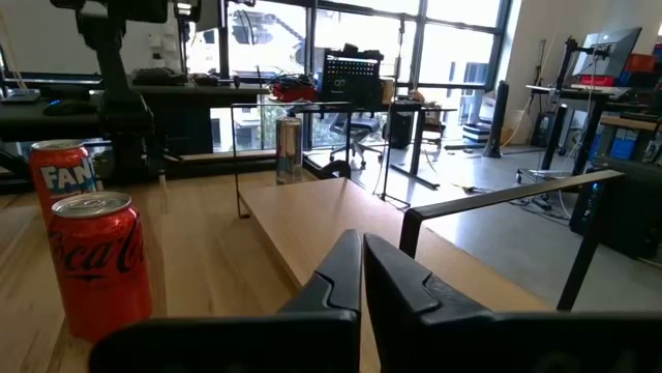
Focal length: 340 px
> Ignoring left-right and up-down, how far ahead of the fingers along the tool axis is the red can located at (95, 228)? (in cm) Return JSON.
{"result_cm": 14.1}
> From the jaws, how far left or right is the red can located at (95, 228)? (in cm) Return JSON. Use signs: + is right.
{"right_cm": -20.3}
